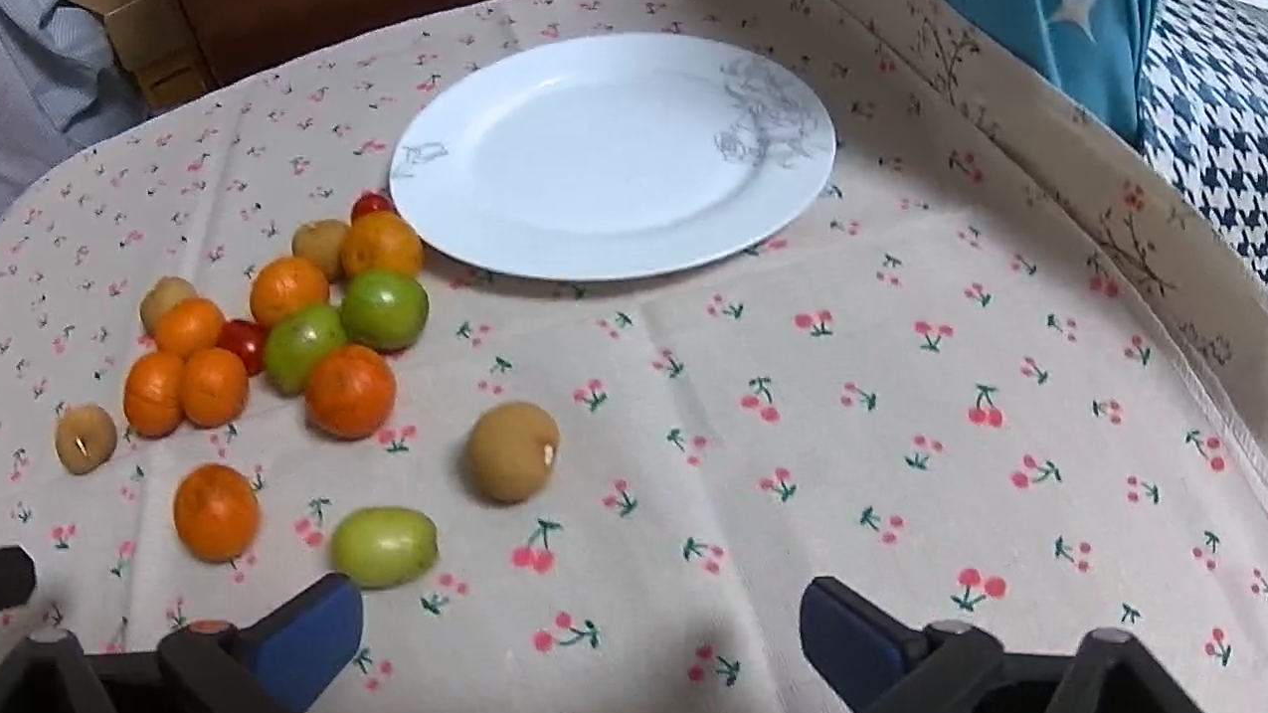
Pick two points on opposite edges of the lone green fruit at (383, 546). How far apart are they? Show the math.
Real span ≈ 2.4 cm
Edge pixels: (383, 506), (383, 590)
Apparent span = 590 - 506 = 84 px
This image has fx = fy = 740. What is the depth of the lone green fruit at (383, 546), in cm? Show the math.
Distance = focal length × real span / apparent span = 740 × 2.4 / 84 = 21.1 cm
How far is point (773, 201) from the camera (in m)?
0.28
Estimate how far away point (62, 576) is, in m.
0.23
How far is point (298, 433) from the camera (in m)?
0.26
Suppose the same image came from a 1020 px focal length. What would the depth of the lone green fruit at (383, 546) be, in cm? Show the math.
Distance = focal length × real span / apparent span = 1020 × 2.4 / 84 = 29.1 cm
